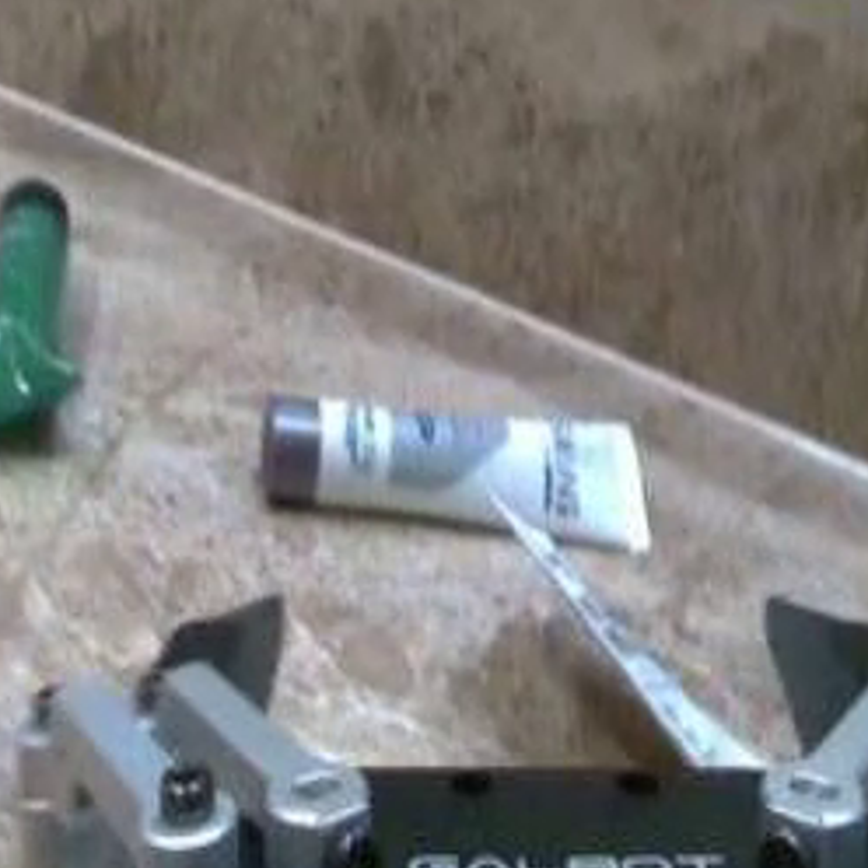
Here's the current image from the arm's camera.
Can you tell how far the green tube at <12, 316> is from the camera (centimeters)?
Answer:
I'd estimate 31.8 centimeters.
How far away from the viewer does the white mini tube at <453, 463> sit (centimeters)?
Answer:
Roughly 32.0 centimeters.
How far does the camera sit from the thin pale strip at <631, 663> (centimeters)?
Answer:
That's 28.1 centimeters.
